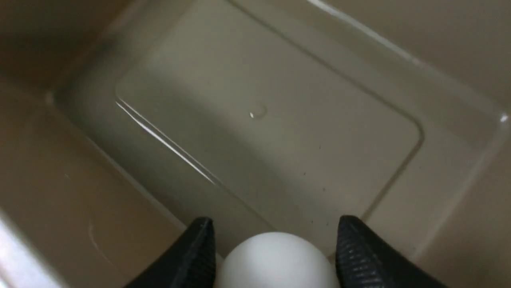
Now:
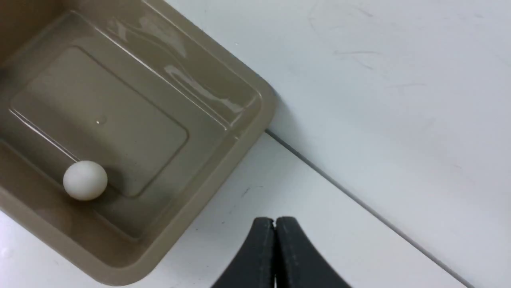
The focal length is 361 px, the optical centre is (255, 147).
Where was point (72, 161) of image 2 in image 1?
[213, 186]
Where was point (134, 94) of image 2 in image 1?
[311, 60]
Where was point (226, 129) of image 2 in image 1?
[505, 117]
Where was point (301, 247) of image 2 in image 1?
on the gripper
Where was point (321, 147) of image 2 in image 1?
out of view
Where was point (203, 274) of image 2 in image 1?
out of view
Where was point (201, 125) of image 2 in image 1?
[446, 112]
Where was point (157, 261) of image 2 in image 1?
out of view
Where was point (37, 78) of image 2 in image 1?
[155, 46]
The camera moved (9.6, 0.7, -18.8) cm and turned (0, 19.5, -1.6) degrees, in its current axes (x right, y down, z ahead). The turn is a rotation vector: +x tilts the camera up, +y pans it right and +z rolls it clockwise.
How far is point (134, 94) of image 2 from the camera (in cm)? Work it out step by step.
Same point in image 1: (311, 60)
Lens distortion: small
With the camera's turn undone = (311, 60) rotated by (0, -19.5, 1.6) degrees = (189, 59)
Parallax in x = 189 - 134 = 55 px
Pixels from centre = 189 - 255 = -66 px
Depth = (focal length * move right - pixels from centre * move ahead) / parallax = (361 * 9.6 - (-66) * (-18.8)) / 55 = (3465.6 - 1240.8) / 55 = 2224.8 / 55 = 40.5 cm
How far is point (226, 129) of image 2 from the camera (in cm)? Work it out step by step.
Same point in image 1: (505, 117)
Lens distortion: small
With the camera's turn undone = (505, 117) rotated by (0, -19.5, 1.6) degrees = (354, 126)
Parallax in x = 354 - 226 = 128 px
Pixels from centre = 354 - 255 = 99 px
Depth = (focal length * move right - pixels from centre * move ahead) / parallax = (361 * 9.6 - 99 * (-18.8)) / 128 = (3465.6 - (-1861.2)) / 128 = 5326.8 / 128 = 41.6 cm
